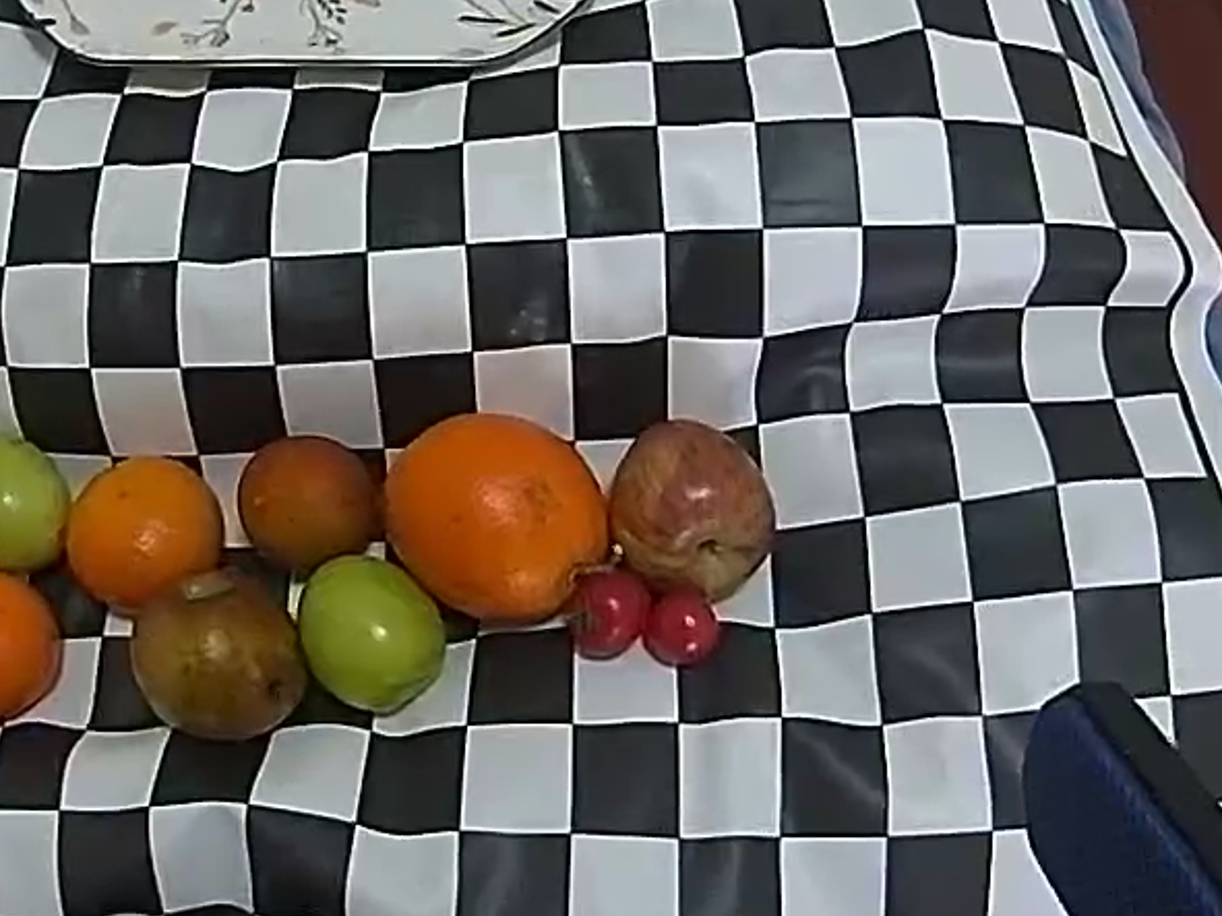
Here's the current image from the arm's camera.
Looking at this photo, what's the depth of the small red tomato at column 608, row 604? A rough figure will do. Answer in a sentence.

Along the camera's viewing axis, the small red tomato at column 608, row 604 is 40cm out.

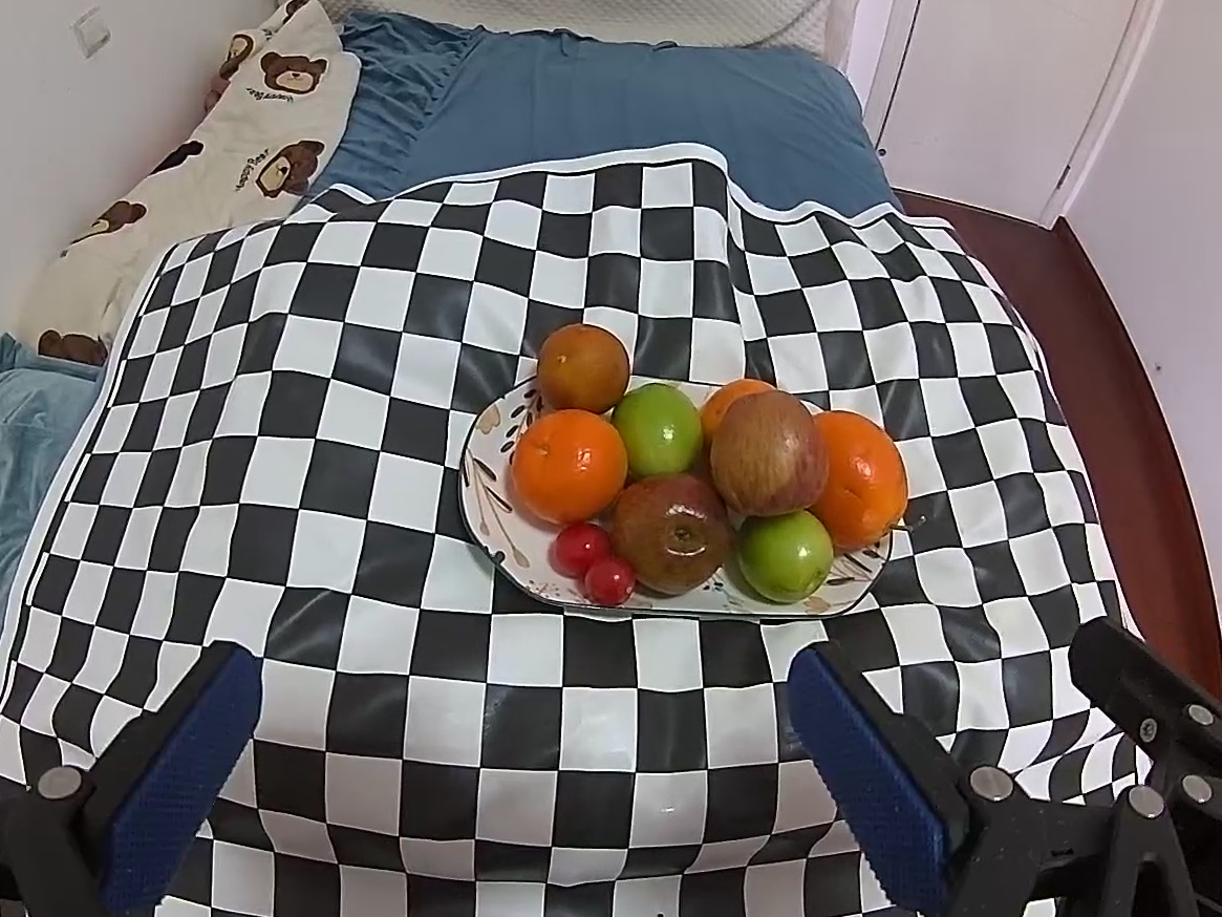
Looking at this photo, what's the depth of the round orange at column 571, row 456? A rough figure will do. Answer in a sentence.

Along the camera's viewing axis, the round orange at column 571, row 456 is 36cm out.

